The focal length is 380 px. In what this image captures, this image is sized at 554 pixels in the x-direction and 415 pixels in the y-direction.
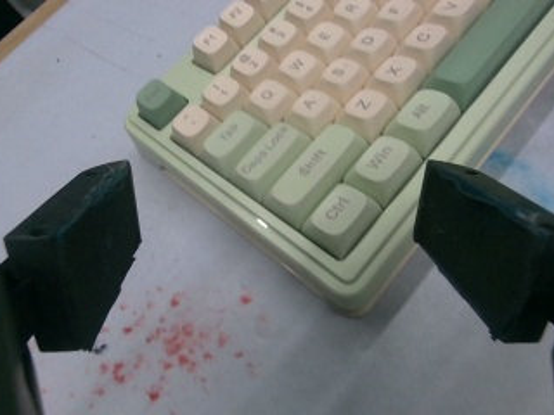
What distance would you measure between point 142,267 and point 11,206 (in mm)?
116

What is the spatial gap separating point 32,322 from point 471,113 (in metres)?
0.144

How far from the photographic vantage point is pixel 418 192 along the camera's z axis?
0.419ft

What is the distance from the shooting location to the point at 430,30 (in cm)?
14.9

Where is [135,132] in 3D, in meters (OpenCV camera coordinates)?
(-0.067, -0.036, 0.175)

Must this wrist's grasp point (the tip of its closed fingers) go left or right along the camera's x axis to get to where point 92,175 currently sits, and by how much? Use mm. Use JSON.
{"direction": "left", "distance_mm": 44}

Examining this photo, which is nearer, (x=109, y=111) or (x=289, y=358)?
(x=289, y=358)

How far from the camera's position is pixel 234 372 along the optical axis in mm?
137

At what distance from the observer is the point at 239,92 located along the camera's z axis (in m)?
0.160

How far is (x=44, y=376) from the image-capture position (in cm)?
15.8

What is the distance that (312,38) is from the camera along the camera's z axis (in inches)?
6.45

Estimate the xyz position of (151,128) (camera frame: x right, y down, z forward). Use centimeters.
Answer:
(-5.9, -3.7, 17.2)

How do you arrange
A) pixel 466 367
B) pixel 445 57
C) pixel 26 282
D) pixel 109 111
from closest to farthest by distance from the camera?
1. pixel 26 282
2. pixel 466 367
3. pixel 445 57
4. pixel 109 111

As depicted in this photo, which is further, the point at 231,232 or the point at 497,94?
the point at 231,232

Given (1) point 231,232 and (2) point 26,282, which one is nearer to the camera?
(2) point 26,282

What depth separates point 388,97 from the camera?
14.2 cm

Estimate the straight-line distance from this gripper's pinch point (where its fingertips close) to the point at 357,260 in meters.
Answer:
0.037

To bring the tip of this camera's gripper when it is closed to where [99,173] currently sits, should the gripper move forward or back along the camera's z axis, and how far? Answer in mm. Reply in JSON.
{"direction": "back", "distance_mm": 17}

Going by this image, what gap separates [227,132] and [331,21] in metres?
0.071

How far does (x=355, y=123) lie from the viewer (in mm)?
139

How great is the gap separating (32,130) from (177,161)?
0.164 m

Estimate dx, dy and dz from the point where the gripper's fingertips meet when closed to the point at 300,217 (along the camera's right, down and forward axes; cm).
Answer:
(0.9, 0.8, 2.3)

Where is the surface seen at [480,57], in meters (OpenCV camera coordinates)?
(0.073, -0.054, 0.138)

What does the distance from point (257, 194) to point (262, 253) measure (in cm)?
3.0

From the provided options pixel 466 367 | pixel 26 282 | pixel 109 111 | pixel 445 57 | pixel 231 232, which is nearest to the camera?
pixel 26 282

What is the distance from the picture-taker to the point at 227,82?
162 millimetres

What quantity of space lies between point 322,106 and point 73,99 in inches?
7.91
